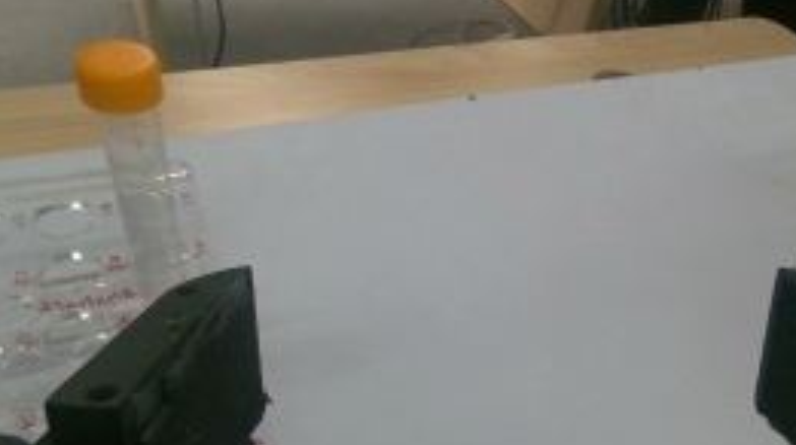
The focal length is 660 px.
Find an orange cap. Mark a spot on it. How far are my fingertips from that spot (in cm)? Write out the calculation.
Where the fingertips would meet: at (500, 307), depth: about 11.2 cm
Orange cap: at (117, 65), depth: about 17.0 cm
Ahead = object depth - fingertip depth = 17.0 - 11.2 = 5.8 cm
Right of the fingertips: about -9.4 cm
Down from the fingertips: about -6.2 cm
Straight-line distance = sqrt(ahead^2 + right^2 + down^2) = sqrt(5.8^2 + (-9.4)^2 + (-6.2)^2) = 12.7 cm
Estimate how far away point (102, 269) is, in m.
0.191
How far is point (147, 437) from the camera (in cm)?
6.6
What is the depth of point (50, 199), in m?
0.204
